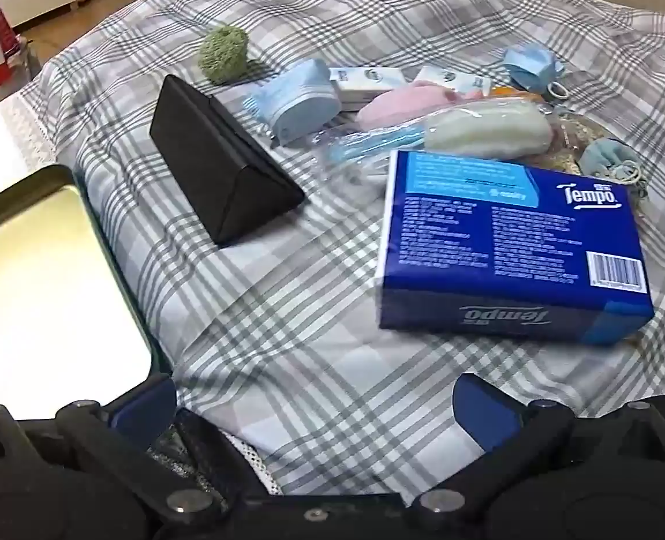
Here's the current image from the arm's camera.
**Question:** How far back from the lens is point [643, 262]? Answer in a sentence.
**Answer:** The depth is 19 centimeters.

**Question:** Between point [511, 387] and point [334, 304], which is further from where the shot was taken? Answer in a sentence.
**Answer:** I think point [334, 304].

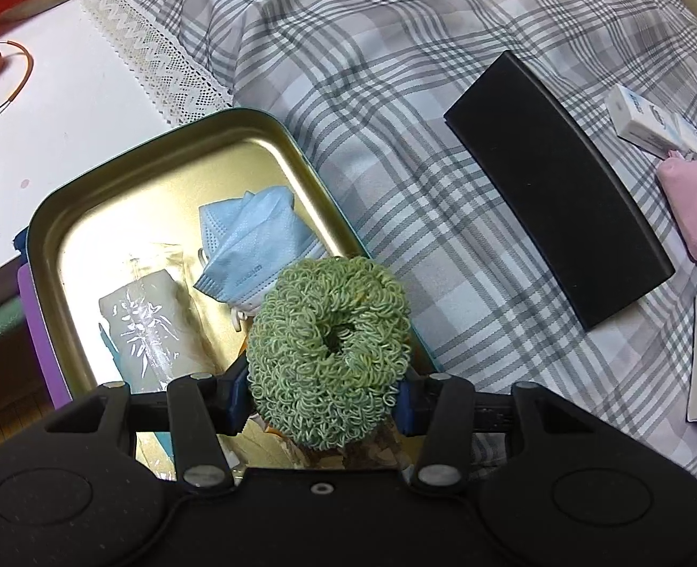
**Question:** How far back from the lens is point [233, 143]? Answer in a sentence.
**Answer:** The depth is 27 centimeters.

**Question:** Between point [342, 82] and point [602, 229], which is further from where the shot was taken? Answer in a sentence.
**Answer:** I think point [342, 82].

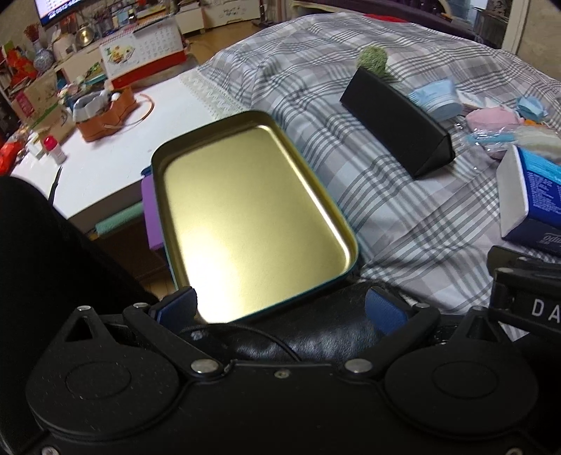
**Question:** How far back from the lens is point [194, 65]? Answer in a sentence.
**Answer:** The depth is 68 centimeters.

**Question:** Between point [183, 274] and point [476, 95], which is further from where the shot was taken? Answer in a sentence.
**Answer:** I think point [476, 95].

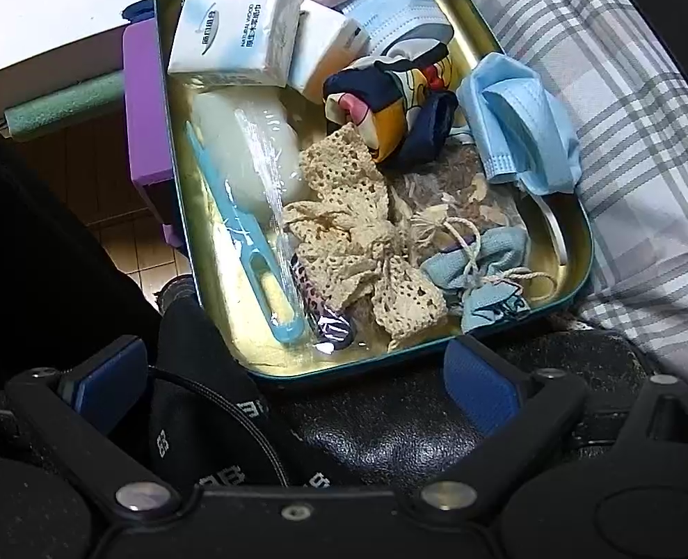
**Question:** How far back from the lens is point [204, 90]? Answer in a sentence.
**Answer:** The depth is 27 centimeters.

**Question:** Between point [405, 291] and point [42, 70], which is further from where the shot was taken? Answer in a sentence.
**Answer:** I think point [42, 70].

